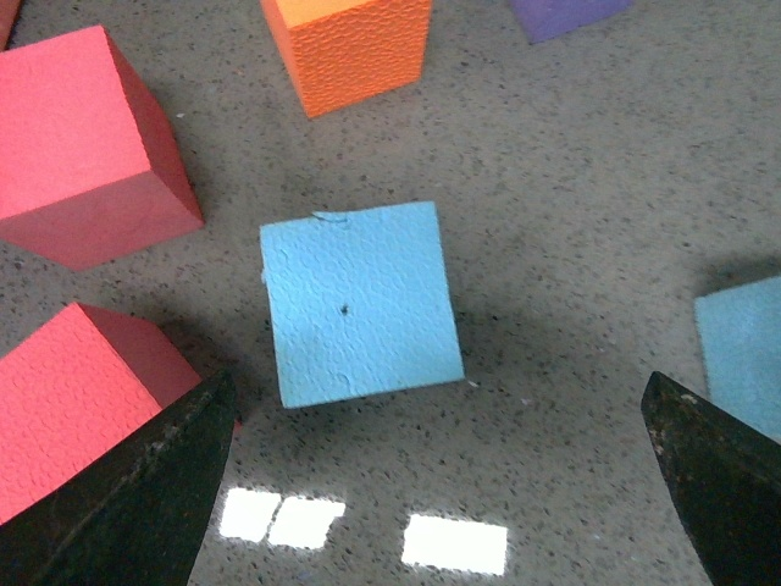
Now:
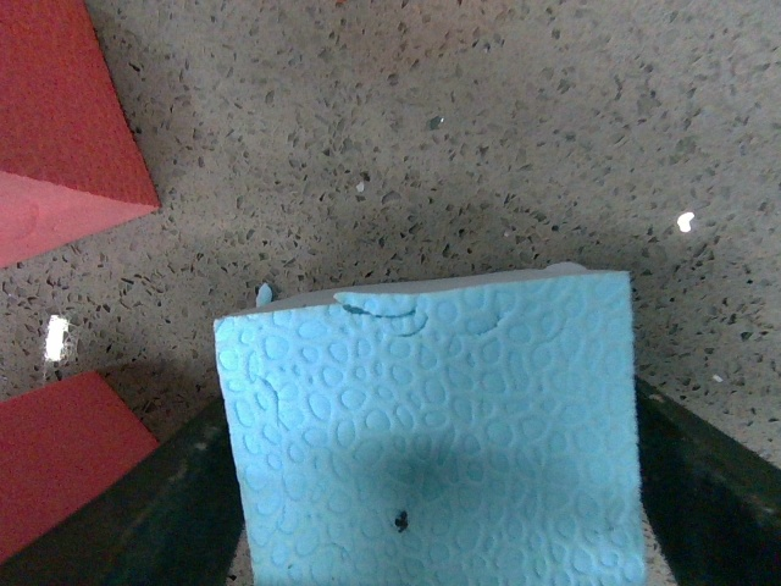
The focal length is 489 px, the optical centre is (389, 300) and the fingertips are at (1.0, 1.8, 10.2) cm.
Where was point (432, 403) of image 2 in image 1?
[355, 257]
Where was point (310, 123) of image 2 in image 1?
[293, 179]
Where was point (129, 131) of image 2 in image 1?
[189, 184]
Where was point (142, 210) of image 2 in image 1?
[195, 224]
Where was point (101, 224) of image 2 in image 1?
[171, 232]
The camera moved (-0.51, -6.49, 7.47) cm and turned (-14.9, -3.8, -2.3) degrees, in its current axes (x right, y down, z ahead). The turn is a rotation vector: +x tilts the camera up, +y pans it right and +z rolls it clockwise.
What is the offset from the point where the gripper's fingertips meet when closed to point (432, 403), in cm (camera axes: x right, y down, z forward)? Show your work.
Same point in image 1: (355, 257)
Lens distortion: small
Without the rotation = (355, 257) rotated by (14.9, 3.8, 2.3) degrees = (391, 122)
Disparity in y = 122 − 403 = -281 px
Pixels from centre = 122 − 300 = -178 px
Depth = (focal length × move down − pixels from centre × move ahead) / disparity = (489 × (-6.49) − (-178) × 7.47) / (-281) = (-3173.61 − (-1329.66)) / (-281) = -1843.95 / (-281) = 6.6 cm
Right of the camera = (x − centre x) × depth / focal length = (432 − 389) × 6.6 / 489 = 0.6 cm
Down from the camera = (y − centre y) × depth / focal length = (403 − 300) × 6.6 / 489 = 1.4 cm
Offset = (right, down, depth) − fingertips = (0.6, 1.4, 6.6) − (1.0, 1.8, 10.2) = (-0.4, -0.4, -3.6) cm
Between the fingers? no
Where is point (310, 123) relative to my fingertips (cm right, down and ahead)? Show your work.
Same point in image 1: (293, 179)
Lens distortion: small
Without the rotation = (293, 179) rotated by (14.9, 3.8, 2.3) degrees = (326, 30)
Disparity in y = 30 − 123 = -93 px
Pixels from centre = 30 − 300 = -270 px
Depth = (focal length × move down − pixels from centre × move ahead) / disparity = (489 × (-6.49) − (-270) × 7.47) / (-93) = (-3173.61 − (-2016.9)) / (-93) = -1156.71 / (-93) = 12.4 cm
Right of the camera = (x − centre x) × depth / focal length = (310 − 389) × 12.4 / 489 = -2.0 cm
Down from the camera = (y − centre y) × depth / focal length = (123 − 300) × 12.4 / 489 = -4.5 cm
Offset = (right, down, depth) − fingertips = (-2.0, -4.5, 12.4) − (1.0, 1.8, 10.2) = (-3.0, -6.3, 2.2) cm
Between the fingers? no
